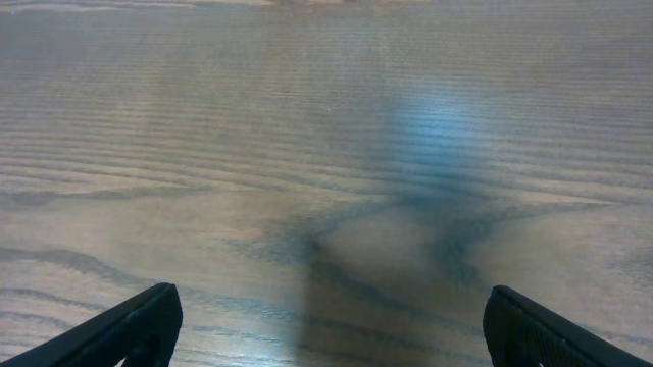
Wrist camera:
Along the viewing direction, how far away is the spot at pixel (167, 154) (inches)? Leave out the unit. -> 9.5
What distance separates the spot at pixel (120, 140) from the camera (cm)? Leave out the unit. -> 25.1
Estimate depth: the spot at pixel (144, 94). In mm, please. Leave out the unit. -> 267
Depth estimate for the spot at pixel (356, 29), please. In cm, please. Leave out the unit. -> 27.2
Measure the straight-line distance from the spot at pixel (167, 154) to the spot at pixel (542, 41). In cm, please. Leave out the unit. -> 29.1
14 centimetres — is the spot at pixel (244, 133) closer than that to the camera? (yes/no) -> No
